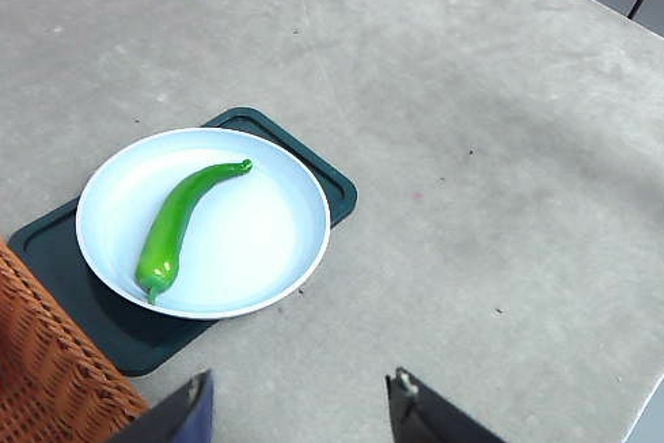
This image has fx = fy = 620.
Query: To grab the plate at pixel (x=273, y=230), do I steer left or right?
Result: left
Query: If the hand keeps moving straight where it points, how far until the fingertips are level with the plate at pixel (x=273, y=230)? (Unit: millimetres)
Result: 389
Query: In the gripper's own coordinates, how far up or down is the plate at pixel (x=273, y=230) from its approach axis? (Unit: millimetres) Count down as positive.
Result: 84
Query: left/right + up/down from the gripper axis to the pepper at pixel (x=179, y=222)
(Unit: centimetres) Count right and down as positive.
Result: -9.8, 6.7
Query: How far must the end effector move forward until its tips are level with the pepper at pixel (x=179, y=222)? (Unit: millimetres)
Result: 355
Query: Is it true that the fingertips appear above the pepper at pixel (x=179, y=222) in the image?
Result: no
